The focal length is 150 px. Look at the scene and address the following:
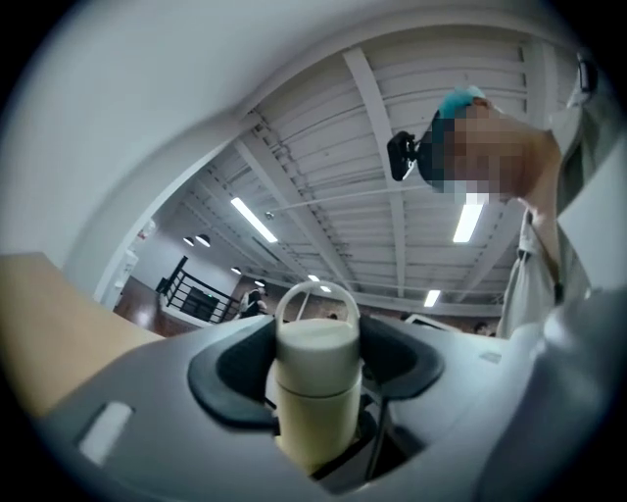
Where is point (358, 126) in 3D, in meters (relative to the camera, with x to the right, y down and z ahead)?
(0.446, -1.222, 1.239)

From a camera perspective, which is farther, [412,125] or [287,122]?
[287,122]

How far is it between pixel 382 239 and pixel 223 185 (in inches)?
137.06

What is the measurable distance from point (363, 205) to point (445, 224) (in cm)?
127.3

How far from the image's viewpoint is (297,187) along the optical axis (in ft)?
7.354

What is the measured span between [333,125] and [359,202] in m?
1.104

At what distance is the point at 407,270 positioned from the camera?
10.059ft

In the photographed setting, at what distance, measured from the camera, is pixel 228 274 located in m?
5.655

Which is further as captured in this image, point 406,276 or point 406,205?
point 406,276

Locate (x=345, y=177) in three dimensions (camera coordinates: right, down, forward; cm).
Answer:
(40.6, -90.0, 182.5)

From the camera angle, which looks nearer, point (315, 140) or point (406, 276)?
point (315, 140)

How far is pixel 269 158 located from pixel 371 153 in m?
1.298

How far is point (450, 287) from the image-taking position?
2988mm

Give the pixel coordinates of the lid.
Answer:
(315, 338)

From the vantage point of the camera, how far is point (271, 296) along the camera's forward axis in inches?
212.28

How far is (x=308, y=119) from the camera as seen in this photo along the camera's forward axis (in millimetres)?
1317

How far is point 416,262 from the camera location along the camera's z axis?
8.868 ft

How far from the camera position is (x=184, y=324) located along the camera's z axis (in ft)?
7.653
